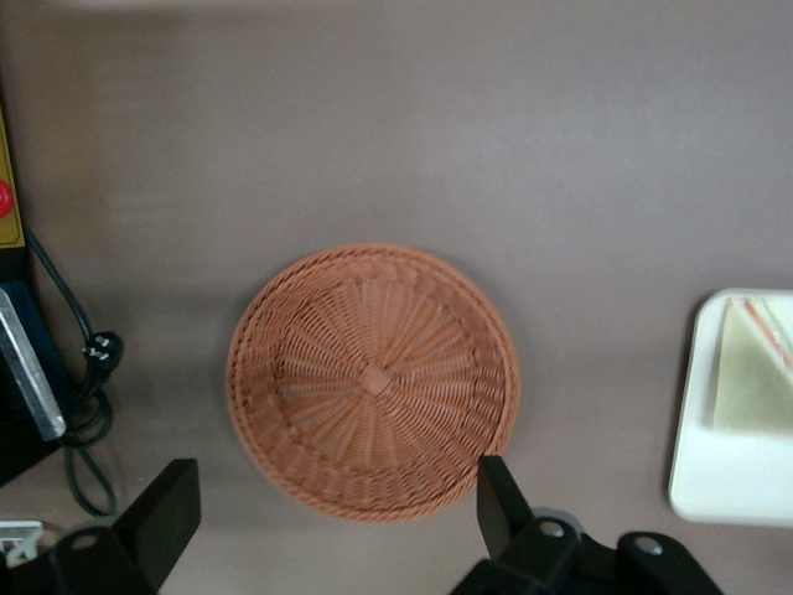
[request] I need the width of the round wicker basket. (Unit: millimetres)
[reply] Around 290 mm.
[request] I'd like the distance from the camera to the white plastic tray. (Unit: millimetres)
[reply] Around 545 mm.
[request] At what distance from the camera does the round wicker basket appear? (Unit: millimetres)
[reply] Around 520 mm.
